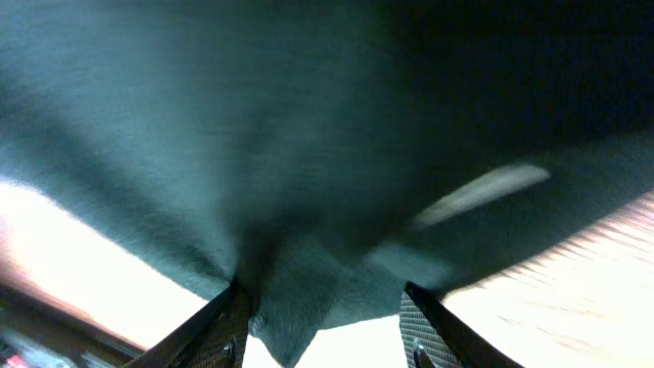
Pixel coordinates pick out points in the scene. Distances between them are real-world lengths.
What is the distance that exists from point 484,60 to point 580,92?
21 mm

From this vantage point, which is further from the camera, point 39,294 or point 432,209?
point 39,294

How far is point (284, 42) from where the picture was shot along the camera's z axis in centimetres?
8.6

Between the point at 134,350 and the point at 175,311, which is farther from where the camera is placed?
the point at 134,350

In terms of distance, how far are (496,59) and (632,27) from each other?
0.91 inches

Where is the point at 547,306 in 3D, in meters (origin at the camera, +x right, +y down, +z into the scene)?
(0.071, 0.039, 0.104)

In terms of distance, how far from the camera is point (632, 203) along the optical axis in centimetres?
8.0

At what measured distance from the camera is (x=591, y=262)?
9.1 centimetres

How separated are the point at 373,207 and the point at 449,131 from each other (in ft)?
0.11

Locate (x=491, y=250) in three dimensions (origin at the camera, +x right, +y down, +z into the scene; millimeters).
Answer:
(50, 21, 100)

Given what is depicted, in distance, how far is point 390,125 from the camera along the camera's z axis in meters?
0.09

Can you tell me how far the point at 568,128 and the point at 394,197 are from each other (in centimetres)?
4.6

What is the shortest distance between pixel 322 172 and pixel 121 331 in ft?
0.81

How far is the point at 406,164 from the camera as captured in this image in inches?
3.67

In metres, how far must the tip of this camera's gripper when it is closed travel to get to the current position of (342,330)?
0.06

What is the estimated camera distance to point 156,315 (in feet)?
0.70

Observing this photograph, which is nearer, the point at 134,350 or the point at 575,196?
the point at 575,196

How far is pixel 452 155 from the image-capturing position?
8.8cm

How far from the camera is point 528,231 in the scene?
92mm

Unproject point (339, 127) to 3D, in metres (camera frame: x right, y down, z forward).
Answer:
(0.004, -0.016, 0.094)

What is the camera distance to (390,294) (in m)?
0.12

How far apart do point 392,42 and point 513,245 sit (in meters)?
0.07

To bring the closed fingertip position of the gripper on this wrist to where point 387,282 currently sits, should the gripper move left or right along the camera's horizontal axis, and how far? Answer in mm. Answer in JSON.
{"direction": "right", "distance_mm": 24}

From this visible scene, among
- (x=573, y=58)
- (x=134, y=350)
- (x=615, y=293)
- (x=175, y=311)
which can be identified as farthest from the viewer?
(x=134, y=350)

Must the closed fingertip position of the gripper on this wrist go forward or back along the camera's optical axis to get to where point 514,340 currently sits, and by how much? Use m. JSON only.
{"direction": "forward", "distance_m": 0.022}

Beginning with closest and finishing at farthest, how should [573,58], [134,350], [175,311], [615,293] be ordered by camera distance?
[573,58] → [615,293] → [175,311] → [134,350]

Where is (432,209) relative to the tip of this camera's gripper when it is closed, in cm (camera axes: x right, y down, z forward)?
(3.2, -2.7, 0.4)
